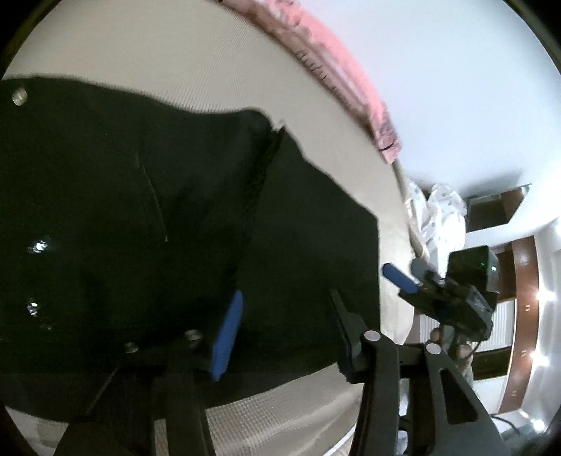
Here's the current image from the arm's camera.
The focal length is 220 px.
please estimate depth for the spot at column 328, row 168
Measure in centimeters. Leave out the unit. 29.9
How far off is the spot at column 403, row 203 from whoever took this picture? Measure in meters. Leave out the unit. 0.714
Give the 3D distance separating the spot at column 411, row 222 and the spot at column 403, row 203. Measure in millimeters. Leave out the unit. 173
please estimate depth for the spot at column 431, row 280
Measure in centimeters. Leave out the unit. 16.3
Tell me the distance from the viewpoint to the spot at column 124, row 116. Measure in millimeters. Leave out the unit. 94
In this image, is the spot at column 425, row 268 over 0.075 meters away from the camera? yes
